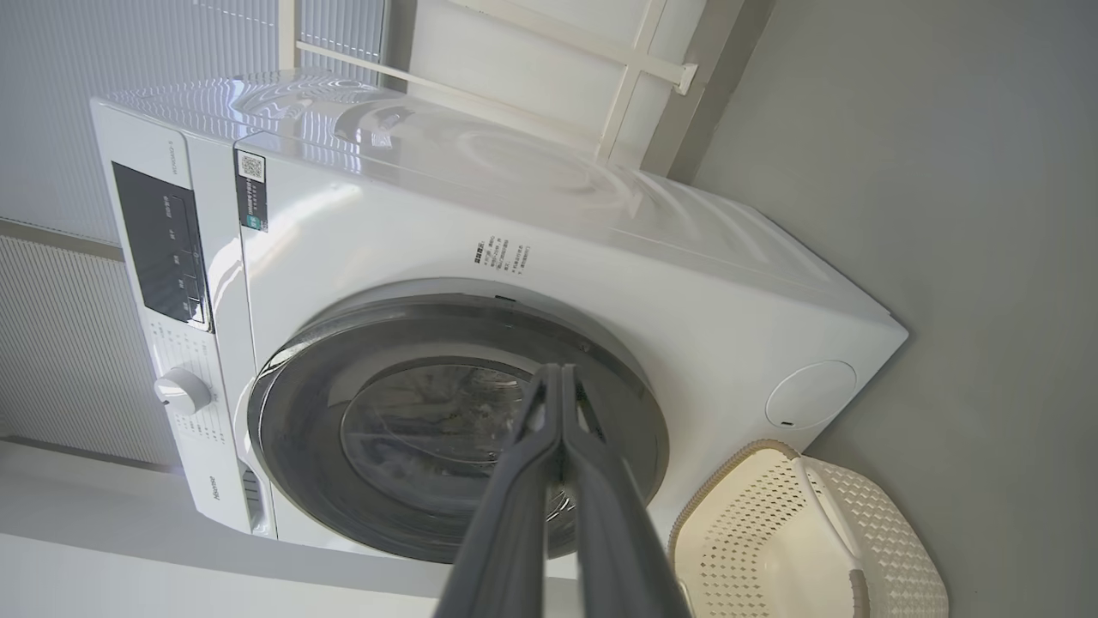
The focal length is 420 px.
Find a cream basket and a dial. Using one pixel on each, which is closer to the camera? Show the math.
Cream basket: pixel (859, 549), depth ≈ 33.3 cm
Dial: pixel (181, 391), depth ≈ 43.4 cm
Compare the depths: 33.3 < 43.4
Closer to the camera: cream basket
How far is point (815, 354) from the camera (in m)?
0.44
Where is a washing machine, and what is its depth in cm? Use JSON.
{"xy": [600, 282], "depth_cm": 38.3}
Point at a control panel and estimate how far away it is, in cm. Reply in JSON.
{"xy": [164, 245], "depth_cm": 35.4}
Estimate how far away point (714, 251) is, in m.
0.45
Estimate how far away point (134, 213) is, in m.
0.34
